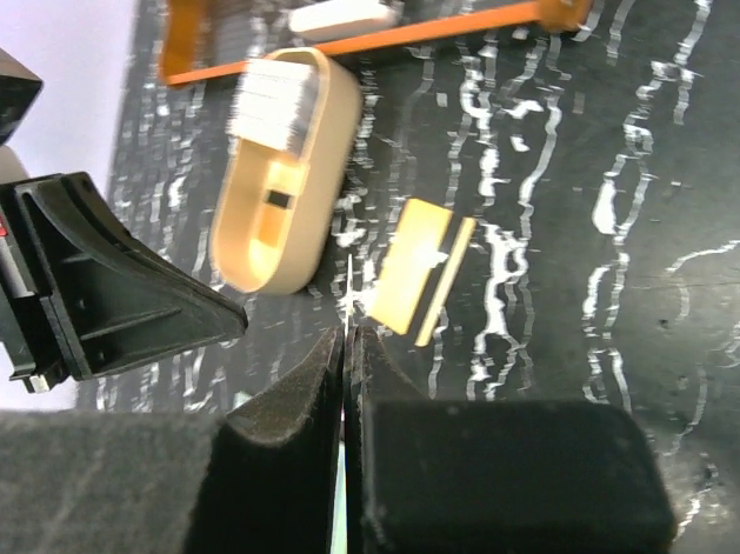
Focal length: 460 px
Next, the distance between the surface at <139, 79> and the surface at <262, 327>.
Roughly 52.2 cm.
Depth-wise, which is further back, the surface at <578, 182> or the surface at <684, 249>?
The surface at <578, 182> is deeper.
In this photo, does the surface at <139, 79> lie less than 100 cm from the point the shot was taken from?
yes
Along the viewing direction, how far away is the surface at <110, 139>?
Estimated at 76.0 cm.
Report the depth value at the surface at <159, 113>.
The surface at <159, 113> sits about 63.1 cm away.
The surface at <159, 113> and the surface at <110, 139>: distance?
Roughly 19.1 cm in a straight line.
